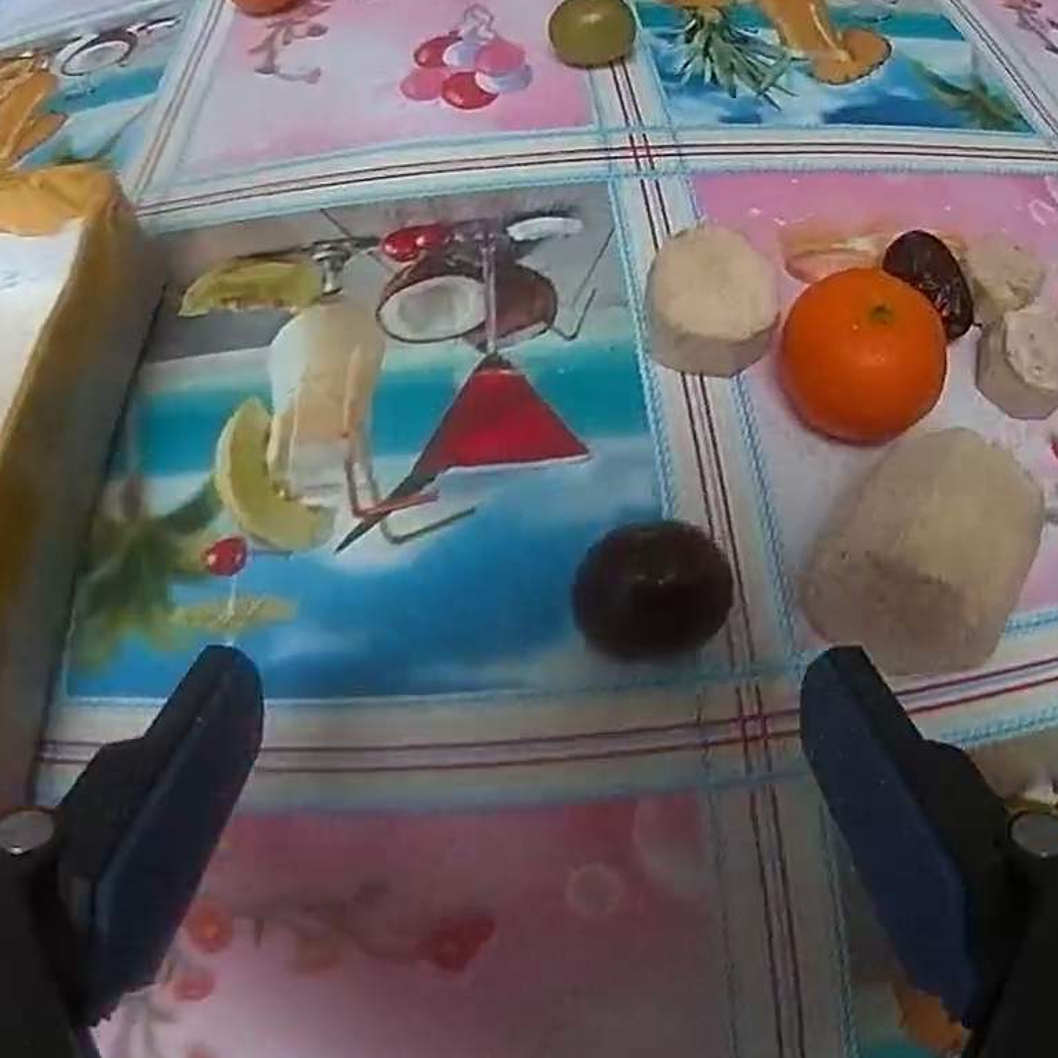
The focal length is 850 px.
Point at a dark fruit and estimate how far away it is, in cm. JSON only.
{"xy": [652, 586], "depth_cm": 13.4}
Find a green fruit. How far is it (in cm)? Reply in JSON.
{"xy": [591, 31], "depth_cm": 23.1}
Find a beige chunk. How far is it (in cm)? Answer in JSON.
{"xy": [921, 561], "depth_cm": 11.9}
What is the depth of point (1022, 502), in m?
0.124
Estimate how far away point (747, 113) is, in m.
0.228
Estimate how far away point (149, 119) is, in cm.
24.6
